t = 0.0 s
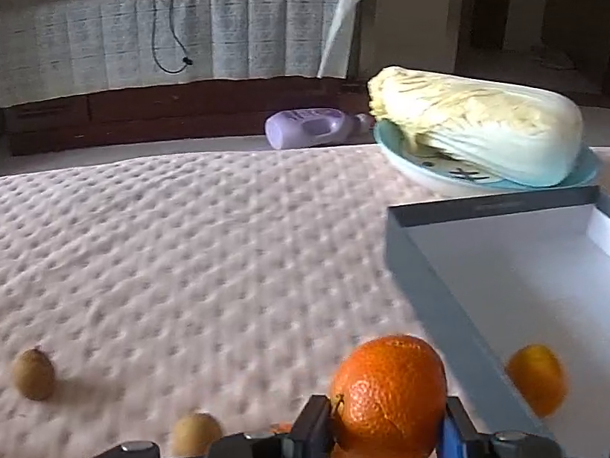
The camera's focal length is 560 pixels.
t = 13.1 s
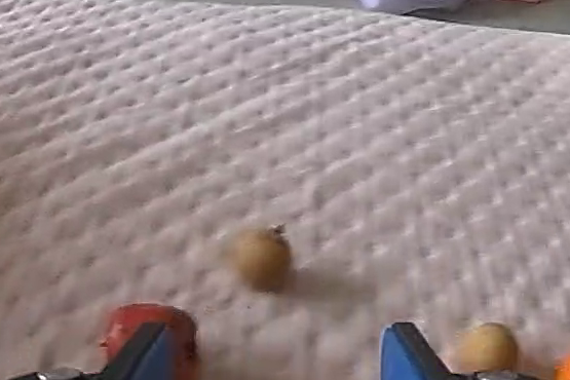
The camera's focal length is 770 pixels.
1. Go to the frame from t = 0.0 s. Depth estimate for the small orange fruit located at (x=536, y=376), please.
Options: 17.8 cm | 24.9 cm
24.9 cm
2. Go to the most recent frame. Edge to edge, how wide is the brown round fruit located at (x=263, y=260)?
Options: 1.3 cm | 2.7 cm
2.7 cm
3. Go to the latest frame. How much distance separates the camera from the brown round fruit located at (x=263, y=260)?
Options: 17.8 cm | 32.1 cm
32.1 cm
